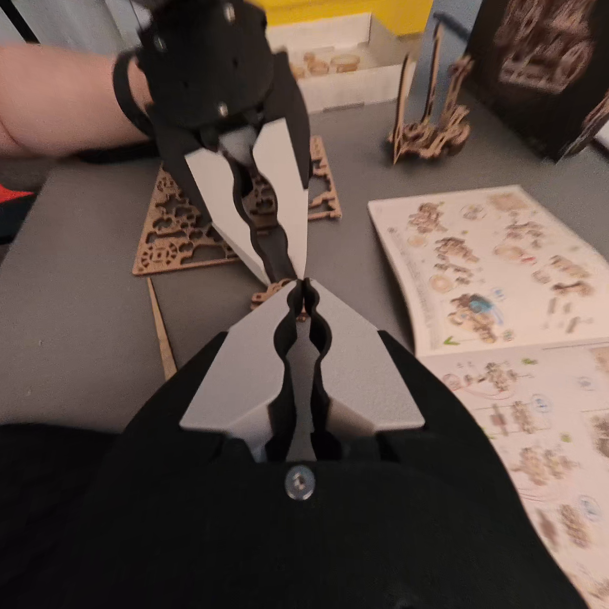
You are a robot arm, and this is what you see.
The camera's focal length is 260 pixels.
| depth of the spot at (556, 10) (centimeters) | 22 |
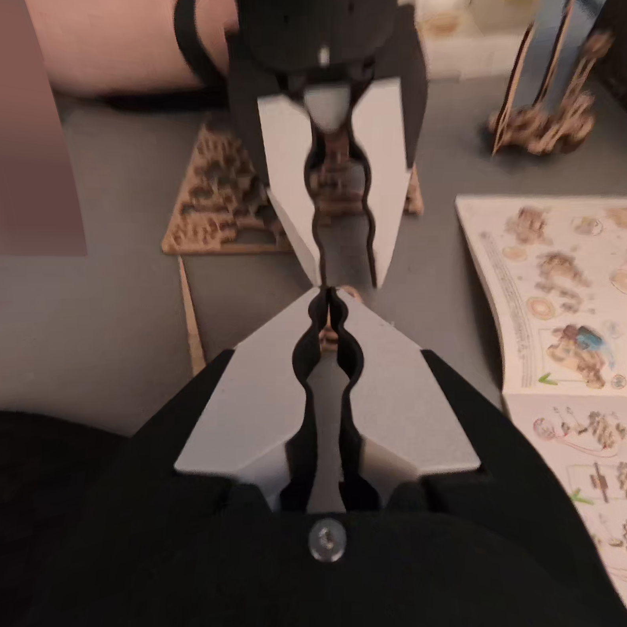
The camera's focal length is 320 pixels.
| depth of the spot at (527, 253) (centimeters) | 20 |
